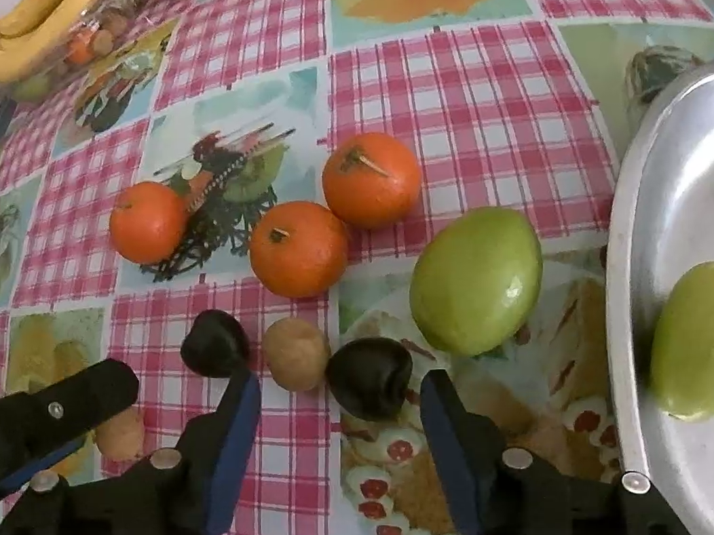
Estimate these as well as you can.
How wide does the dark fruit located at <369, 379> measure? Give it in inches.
1.1 in
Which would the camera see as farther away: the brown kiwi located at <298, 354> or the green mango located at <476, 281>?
the brown kiwi
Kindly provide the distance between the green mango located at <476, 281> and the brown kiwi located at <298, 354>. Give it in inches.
2.4 in
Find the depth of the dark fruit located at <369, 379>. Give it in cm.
12.7 cm
